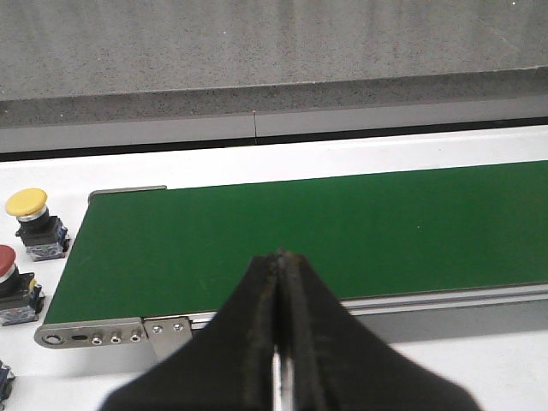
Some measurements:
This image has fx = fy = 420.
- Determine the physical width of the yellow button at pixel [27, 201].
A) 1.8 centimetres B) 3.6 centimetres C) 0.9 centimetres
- B) 3.6 centimetres
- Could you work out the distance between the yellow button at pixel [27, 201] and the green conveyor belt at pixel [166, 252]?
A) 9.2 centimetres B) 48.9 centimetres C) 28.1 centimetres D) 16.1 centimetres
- D) 16.1 centimetres
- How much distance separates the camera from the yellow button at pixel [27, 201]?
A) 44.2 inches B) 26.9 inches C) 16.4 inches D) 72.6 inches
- C) 16.4 inches
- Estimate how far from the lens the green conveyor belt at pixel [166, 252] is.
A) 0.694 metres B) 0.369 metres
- B) 0.369 metres
